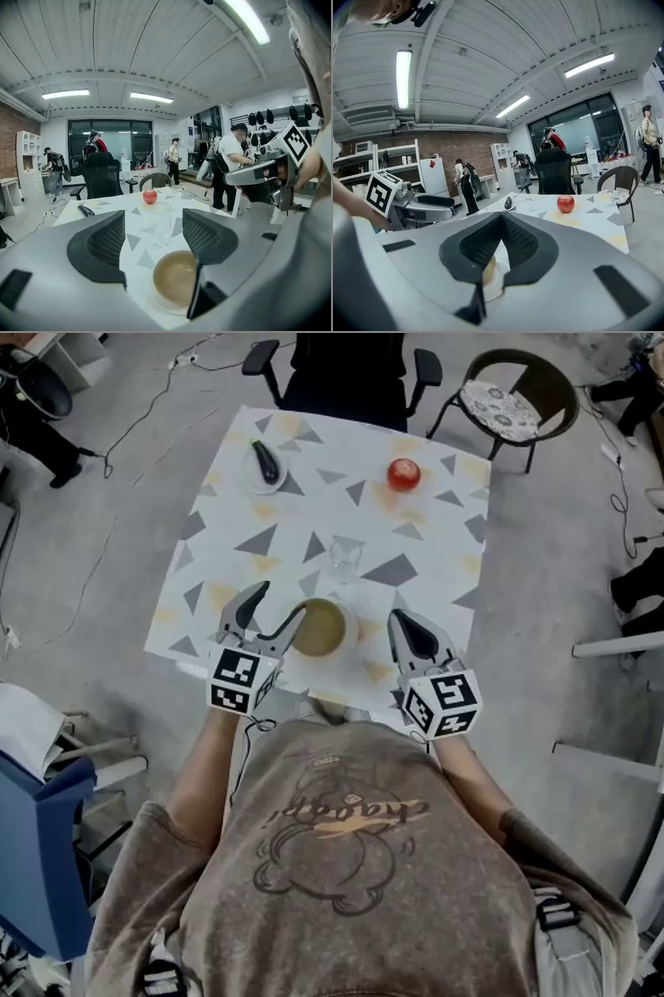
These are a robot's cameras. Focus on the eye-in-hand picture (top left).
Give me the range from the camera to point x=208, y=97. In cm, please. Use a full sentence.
Along the camera's viewing axis, point x=208, y=97 is 290 centimetres out.
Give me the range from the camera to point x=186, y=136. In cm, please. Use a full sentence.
Along the camera's viewing axis, point x=186, y=136 is 511 centimetres out.
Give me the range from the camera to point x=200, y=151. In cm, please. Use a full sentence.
Along the camera's viewing axis, point x=200, y=151 is 552 centimetres out.
